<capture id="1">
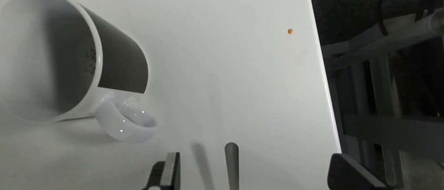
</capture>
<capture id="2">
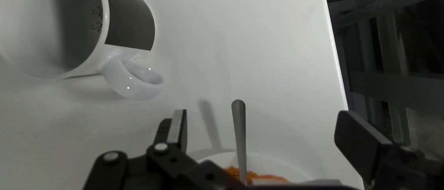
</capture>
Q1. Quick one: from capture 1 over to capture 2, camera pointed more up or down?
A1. down

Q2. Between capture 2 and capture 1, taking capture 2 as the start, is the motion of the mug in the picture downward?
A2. yes

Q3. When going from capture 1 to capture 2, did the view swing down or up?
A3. down

